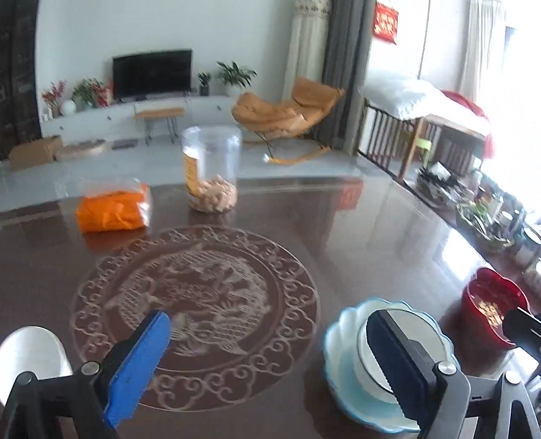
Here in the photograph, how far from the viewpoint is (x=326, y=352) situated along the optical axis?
24.2 cm

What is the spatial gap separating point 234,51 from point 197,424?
306.8 centimetres

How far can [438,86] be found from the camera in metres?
2.41

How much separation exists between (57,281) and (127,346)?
0.39 meters

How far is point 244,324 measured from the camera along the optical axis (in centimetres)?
31.9

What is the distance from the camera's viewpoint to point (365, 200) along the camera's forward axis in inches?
25.90

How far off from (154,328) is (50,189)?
2.29 meters

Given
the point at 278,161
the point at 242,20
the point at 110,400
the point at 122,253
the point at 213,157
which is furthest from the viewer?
the point at 242,20

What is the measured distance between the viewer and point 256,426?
209mm

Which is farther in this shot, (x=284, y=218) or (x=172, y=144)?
(x=172, y=144)

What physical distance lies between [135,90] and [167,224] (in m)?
2.63

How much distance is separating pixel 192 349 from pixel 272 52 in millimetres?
3090

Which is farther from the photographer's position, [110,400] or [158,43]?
[158,43]

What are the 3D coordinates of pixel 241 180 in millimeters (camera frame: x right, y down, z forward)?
(-72, -98, 662)

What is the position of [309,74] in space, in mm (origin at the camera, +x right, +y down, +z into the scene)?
(410, -1535, 2455)

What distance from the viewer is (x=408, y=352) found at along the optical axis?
73 millimetres

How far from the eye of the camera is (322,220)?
548 mm

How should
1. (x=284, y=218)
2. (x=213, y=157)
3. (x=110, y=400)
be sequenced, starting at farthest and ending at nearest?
(x=284, y=218), (x=213, y=157), (x=110, y=400)

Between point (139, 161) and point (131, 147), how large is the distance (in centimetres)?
43.3

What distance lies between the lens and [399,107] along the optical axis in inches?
60.87

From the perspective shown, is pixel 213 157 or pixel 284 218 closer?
pixel 213 157

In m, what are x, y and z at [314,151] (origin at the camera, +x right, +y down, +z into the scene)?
(0.426, -0.663, 2.473)

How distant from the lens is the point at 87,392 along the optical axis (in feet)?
0.16
